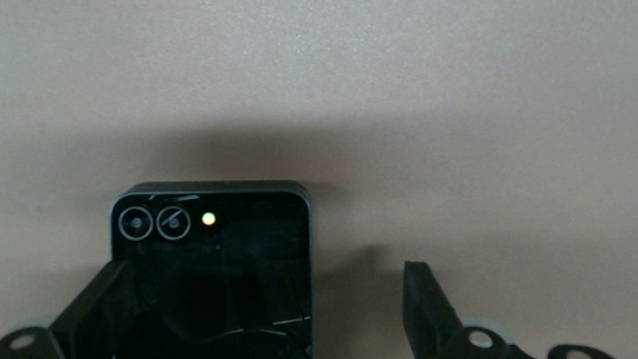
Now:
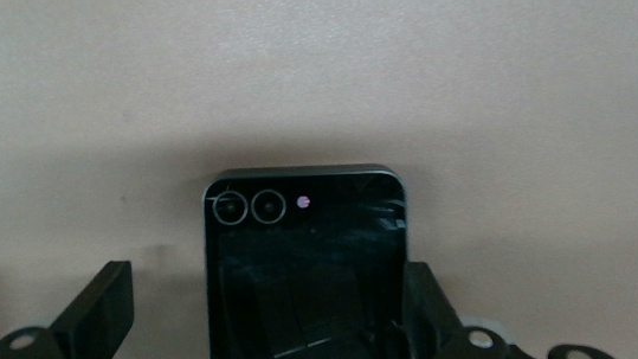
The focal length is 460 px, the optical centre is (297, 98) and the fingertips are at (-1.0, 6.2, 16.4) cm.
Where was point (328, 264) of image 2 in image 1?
[234, 277]
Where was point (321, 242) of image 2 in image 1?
[225, 257]
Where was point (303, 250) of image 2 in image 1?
[208, 265]
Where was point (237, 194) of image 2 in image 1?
[143, 210]
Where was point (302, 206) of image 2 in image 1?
[208, 223]
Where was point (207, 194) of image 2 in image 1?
[114, 210]
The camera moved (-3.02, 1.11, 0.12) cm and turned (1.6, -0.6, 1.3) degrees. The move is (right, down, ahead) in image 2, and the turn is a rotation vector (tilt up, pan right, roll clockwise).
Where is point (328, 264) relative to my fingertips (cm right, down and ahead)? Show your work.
Same point in image 1: (234, 277)
Lens distortion: small
Corrected for the turn = (234, 277) rotated by (-1.6, 0.6, -1.3) degrees = (242, 293)
Disparity in x = 242 − 328 = -86 px
Pixels from centre = 242 − 297 = -55 px
Depth = (focal length × move right − pixels from centre × move ahead) / disparity = (460 × (-3.02) − (-55) × 0.12) / (-86) = (-1389.2 − (-6.6)) / (-86) = -1382.6 / (-86) = 16.1 cm
Right of the camera = (x − centre x) × depth / focal length = (328 − 297) × 16.1 / 460 = 1.1 cm
Down from the camera = (y − centre y) × depth / focal length = (264 − 98) × 16.1 / 460 = 5.8 cm
Offset = (right, down, depth) − fingertips = (1.1, 5.8, 16.1) − (-1.0, 6.2, 16.4) = (2.1, -0.4, -0.3) cm
Is that point where the fingertips would close? maybe
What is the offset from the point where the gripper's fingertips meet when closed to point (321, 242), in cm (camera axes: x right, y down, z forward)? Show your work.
Same point in image 1: (225, 257)
Lens distortion: small
Corrected for the turn = (225, 257) rotated by (-1.6, 0.6, -1.3) degrees = (233, 273)
Disparity in x = 233 − 321 = -88 px
Pixels from centre = 233 − 297 = -64 px
Depth = (focal length × move right − pixels from centre × move ahead) / disparity = (460 × (-3.02) − (-64) × 0.12) / (-88) = (-1389.2 − (-7.68)) / (-88) = -1381.52 / (-88) = 15.7 cm
Right of the camera = (x − centre x) × depth / focal length = (321 − 297) × 15.7 / 460 = 0.8 cm
Down from the camera = (y − centre y) × depth / focal length = (242 − 98) × 15.7 / 460 = 4.9 cm
Offset = (right, down, depth) − fingertips = (0.8, 4.9, 15.7) − (-1.0, 6.2, 16.4) = (1.8, -1.3, -0.7) cm
Is that point where the fingertips would close? maybe
